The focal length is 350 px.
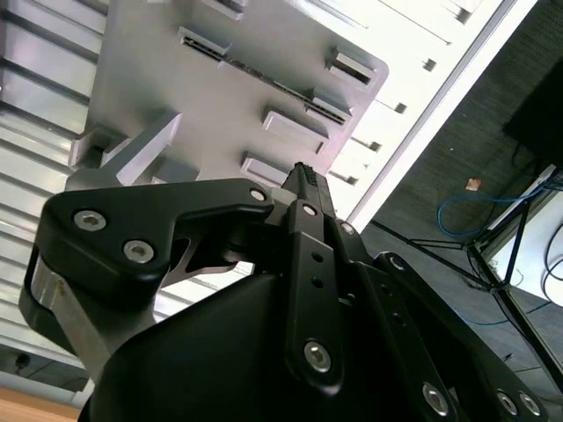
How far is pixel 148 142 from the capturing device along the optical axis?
0.809 feet

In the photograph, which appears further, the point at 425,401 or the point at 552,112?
the point at 552,112

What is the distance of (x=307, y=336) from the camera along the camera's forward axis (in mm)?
69

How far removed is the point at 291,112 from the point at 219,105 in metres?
0.062

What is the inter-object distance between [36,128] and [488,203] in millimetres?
1383

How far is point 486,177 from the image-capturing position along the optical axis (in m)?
1.229

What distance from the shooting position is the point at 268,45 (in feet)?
0.892

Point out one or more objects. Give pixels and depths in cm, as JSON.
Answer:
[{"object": "ram", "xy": [264, 81], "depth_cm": 28.4}, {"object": "tray", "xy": [176, 79], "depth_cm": 28.9}]

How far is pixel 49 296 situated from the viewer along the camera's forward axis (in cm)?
8.0

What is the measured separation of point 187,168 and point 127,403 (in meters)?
0.292

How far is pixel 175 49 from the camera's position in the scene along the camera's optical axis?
0.277m

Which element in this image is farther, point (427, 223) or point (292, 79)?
point (427, 223)

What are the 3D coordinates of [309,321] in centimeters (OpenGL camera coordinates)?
(0.6, -2.4, -7.3)

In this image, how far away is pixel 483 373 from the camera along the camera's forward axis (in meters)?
0.085

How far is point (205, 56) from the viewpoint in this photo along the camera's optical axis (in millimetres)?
256

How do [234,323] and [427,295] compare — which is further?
[427,295]

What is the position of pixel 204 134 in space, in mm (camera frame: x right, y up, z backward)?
(-68, 66, -312)

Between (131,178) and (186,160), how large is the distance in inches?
3.85
